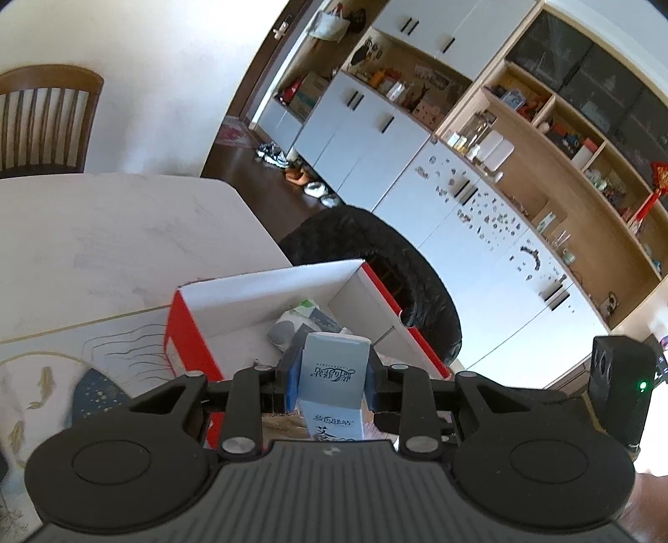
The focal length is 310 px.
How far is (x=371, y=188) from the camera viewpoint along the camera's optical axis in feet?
6.918

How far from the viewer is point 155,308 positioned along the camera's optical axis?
0.339m

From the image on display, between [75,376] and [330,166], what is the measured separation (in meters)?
2.322

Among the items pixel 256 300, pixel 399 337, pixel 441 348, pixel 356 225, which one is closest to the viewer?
pixel 256 300

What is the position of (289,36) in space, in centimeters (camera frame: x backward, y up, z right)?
(-226.8, 226.7, -37.8)

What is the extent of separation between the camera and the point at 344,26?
215.4cm

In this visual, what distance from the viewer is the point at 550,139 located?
4.592 feet

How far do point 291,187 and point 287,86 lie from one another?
1.073 meters

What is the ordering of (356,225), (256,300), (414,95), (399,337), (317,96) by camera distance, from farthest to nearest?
(317,96), (414,95), (356,225), (399,337), (256,300)

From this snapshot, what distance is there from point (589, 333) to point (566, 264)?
17.71 inches

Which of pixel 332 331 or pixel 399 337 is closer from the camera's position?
pixel 332 331

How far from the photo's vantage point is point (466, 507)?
0.129 ft

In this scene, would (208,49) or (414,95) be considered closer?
(208,49)

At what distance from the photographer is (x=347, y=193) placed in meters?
2.261

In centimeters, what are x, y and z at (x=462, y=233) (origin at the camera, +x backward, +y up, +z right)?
(-174.9, 27.2, 79.6)

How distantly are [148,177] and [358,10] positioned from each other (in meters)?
2.906

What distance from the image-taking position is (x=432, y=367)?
0.394 m

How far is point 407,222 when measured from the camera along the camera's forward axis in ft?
6.500

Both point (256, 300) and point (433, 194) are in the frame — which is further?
point (433, 194)

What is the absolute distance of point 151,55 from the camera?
0.720 meters

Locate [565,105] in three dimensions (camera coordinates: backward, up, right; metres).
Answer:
(-1.222, 1.018, 1.374)

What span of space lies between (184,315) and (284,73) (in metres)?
2.995

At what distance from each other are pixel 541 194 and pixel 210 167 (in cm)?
225.2
